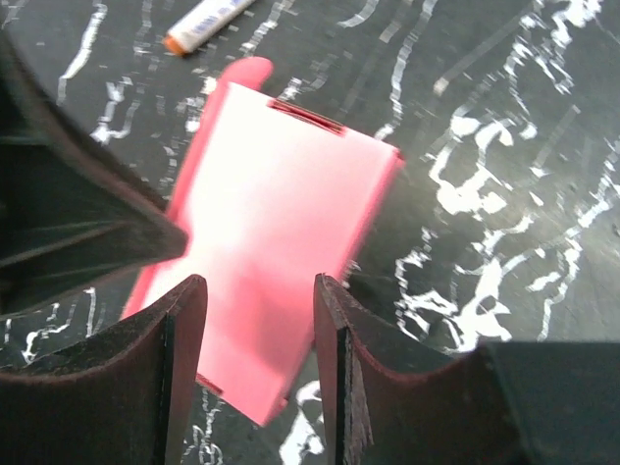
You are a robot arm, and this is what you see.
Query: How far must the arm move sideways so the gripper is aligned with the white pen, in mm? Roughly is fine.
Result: 40 to the left
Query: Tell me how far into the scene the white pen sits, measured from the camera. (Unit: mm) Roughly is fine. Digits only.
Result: 214
